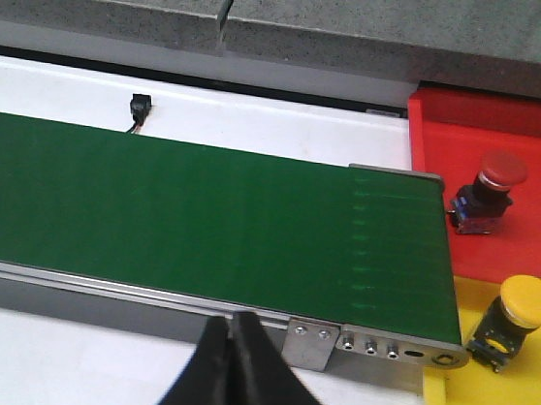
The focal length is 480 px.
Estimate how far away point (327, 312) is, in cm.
31.4
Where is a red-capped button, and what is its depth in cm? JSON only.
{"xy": [503, 169], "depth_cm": 39.6}
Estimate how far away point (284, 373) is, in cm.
8.4
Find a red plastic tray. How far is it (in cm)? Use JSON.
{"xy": [456, 125], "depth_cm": 54.6}
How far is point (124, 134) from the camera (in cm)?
41.7
